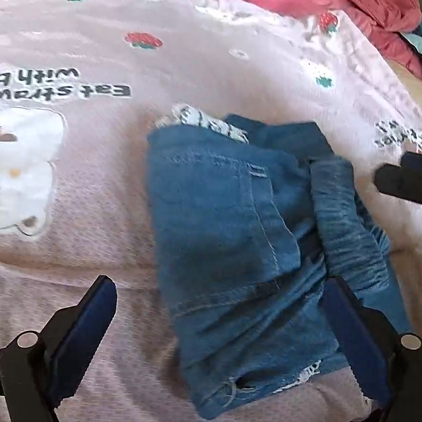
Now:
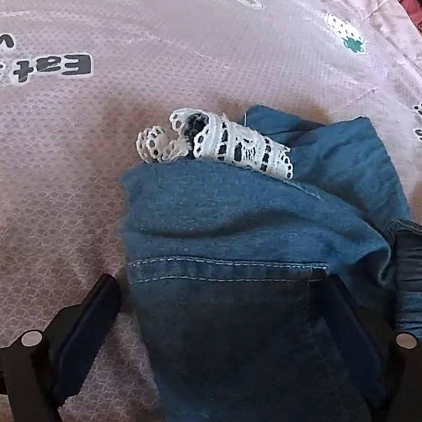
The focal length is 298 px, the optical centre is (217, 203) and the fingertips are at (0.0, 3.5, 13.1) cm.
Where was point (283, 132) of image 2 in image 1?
[248, 129]
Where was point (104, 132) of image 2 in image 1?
[139, 126]
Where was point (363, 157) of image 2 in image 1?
[302, 140]
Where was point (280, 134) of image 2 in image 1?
[246, 130]
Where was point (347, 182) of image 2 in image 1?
[284, 149]
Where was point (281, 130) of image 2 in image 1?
[247, 128]
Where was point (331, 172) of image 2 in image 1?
[276, 145]
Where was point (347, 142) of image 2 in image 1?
[292, 132]
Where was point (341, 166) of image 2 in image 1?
[285, 146]
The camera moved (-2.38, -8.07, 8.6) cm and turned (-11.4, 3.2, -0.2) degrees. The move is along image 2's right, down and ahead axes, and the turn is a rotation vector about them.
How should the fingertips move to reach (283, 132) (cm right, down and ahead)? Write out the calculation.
In image 1: (248, 129)
Lens distortion: small
Without the rotation = (248, 129) rotated by (11.4, -3.2, 0.2) degrees = (233, 62)
Parallax in y = 62 - 132 = -70 px
Pixels from centre = 62 - 203 = -141 px
Depth = (focal length * move down - pixels from centre * move ahead) / parallax = (298 * (-8.07) - (-141) * 8.6) / (-70) = (-2404.86 - (-1212.6)) / (-70) = -1192.26 / (-70) = 17.0 cm
Right of the camera ~ 3.9 cm
Down from the camera ~ -4.2 cm
From the fingertips = (right, down, depth) - fingertips = (3.9, -4.2, 17.0) - (0.0, 3.5, 13.1) = (3.9, -7.7, 3.9) cm
Is that point where the fingertips would close? no
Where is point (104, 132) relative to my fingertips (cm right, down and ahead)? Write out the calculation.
In image 1: (139, 126)
Lens distortion: large, but it has little effect on this depth
Without the rotation = (139, 126) rotated by (11.4, -3.2, 0.2) degrees = (114, 56)
Parallax in y = 56 - 132 = -76 px
Pixels from centre = 56 - 203 = -147 px
Depth = (focal length * move down - pixels from centre * move ahead) / parallax = (298 * (-8.07) - (-147) * 8.6) / (-76) = (-2404.86 - (-1264.2)) / (-76) = -1140.66 / (-76) = 15.0 cm
Right of the camera ~ -6.1 cm
Down from the camera ~ -3.9 cm
From the fingertips = (right, down, depth) - fingertips = (-6.1, -3.9, 15.0) - (0.0, 3.5, 13.1) = (-6.1, -7.4, 1.9) cm
Is that point where the fingertips would close? no
